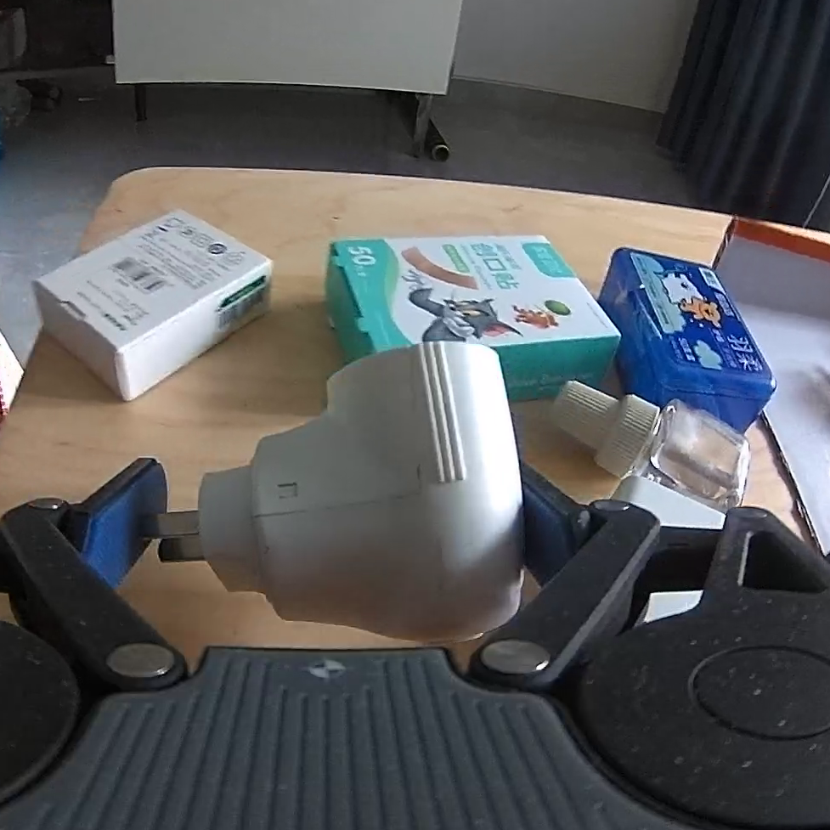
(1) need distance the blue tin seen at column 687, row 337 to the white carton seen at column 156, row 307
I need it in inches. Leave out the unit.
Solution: 8.1
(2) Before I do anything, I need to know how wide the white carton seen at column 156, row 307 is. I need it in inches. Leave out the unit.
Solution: 3.2
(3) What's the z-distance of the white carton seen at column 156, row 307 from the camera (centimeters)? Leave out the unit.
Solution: 22.7
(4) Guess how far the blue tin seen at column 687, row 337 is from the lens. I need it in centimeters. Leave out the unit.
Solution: 22.6
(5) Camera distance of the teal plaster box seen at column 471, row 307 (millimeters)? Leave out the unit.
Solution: 233
